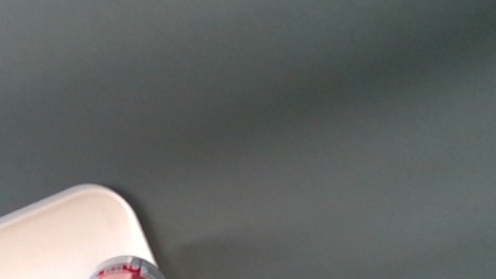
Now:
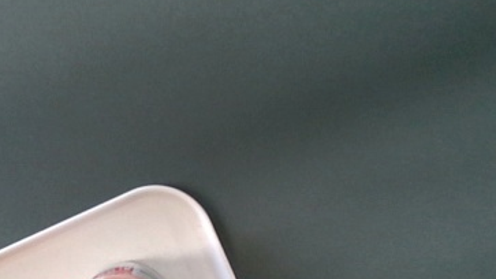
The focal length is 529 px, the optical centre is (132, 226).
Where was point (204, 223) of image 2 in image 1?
[132, 222]
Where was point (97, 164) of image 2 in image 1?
[51, 170]
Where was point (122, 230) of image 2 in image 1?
[69, 223]
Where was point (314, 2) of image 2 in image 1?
[228, 45]
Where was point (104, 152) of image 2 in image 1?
[57, 160]
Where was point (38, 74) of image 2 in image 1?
[5, 95]
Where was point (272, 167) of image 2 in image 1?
[190, 177]
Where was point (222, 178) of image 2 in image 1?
[149, 184]
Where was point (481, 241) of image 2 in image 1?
[350, 240]
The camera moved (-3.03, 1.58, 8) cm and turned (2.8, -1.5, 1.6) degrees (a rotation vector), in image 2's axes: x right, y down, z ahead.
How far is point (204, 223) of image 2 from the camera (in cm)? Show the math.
In image 1: (132, 222)
Lens distortion: small
With the camera's turn undone = (132, 222) rotated by (-2.8, 1.5, -1.6) degrees = (146, 248)
Parallax in x = 146 − 204 = -58 px
Pixels from centre = 146 − 132 = 14 px
Depth = (focal length × move right − pixels from centre × move ahead) / parallax = (529 × (-3.03) − 14 × 8) / (-58) = (-1602.87 − 112) / (-58) = -1714.87 / (-58) = 29.6 cm
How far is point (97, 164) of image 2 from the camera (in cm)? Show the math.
In image 1: (51, 170)
Lens distortion: small
With the camera's turn undone = (51, 170) rotated by (-2.8, 1.5, -1.6) degrees = (64, 198)
Parallax in y = 198 − 164 = 34 px
Pixels from centre = 198 − 226 = -28 px
Depth = (focal length × move down − pixels from centre × move ahead) / parallax = (529 × 1.58 − (-28) × 8) / 34 = (835.82 − (-224)) / 34 = 1059.82 / 34 = 31.2 cm
